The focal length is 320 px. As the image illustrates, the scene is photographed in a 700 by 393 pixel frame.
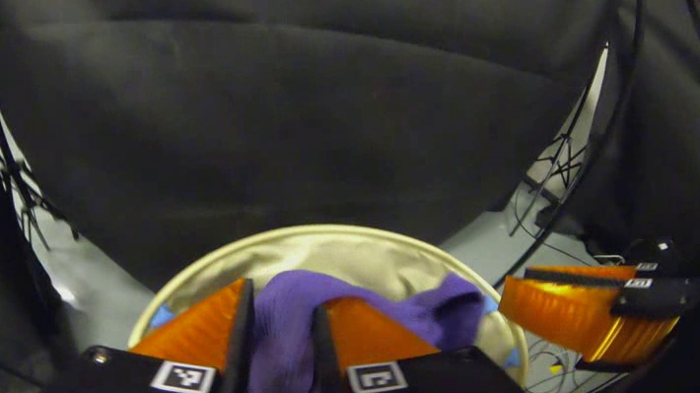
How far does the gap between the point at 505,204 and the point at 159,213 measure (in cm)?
116.7

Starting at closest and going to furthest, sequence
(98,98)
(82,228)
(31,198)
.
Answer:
(98,98) < (31,198) < (82,228)

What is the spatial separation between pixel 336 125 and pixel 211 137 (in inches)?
7.43

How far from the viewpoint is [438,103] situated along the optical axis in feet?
1.660

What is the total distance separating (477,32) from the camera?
43.9 cm

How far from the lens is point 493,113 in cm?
56.3

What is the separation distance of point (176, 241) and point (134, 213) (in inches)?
4.19

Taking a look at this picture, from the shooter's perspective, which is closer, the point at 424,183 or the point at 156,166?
the point at 156,166

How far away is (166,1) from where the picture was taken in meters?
0.254

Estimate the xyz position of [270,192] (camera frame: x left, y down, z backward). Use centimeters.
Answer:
(13.1, -0.6, -51.3)

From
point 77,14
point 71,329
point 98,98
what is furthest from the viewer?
point 71,329

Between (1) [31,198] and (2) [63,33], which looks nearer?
(2) [63,33]

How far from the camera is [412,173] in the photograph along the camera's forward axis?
0.608 meters

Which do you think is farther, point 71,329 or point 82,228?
point 71,329

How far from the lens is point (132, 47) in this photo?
27.0cm

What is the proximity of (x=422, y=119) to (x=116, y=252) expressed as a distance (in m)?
0.660

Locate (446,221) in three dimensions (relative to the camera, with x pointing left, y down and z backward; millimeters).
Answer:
(-251, 78, -795)

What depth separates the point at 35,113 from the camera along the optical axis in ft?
0.834

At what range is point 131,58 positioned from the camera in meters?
0.278

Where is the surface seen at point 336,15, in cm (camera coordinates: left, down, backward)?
(0.7, -27.0, -35.4)

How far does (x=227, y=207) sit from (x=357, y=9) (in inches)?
16.12

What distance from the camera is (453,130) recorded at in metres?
0.562

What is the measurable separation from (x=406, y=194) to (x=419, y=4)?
0.412m
